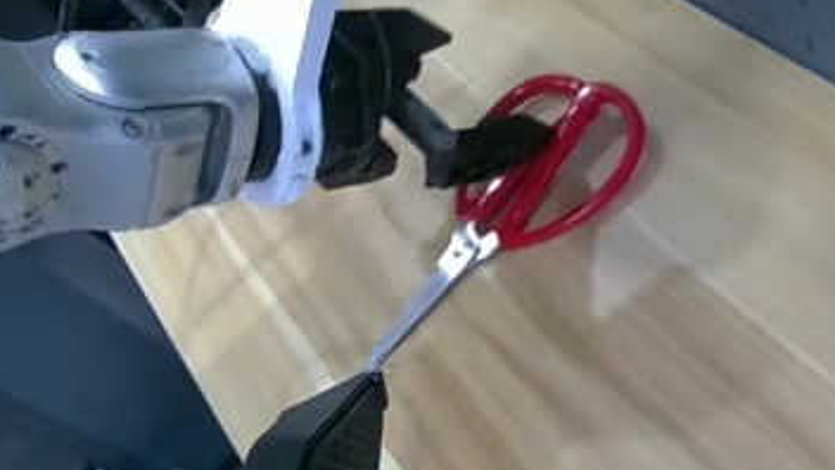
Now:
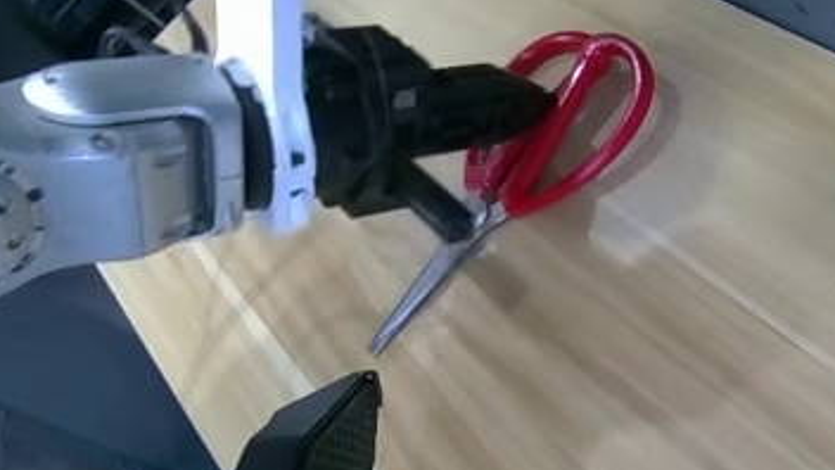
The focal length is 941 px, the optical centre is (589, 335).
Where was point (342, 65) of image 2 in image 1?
moved
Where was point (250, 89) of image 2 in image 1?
moved
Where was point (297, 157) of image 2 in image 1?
moved
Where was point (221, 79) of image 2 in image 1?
moved
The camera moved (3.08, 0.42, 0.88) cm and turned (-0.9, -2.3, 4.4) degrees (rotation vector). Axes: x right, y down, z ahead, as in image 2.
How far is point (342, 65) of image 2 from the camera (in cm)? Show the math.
Match in image 1: it moved, so can't triangulate
Depth by eye ~ 33.0 cm
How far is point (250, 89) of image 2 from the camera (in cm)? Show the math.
Match in image 1: it moved, so can't triangulate
Depth by eye ~ 31.1 cm
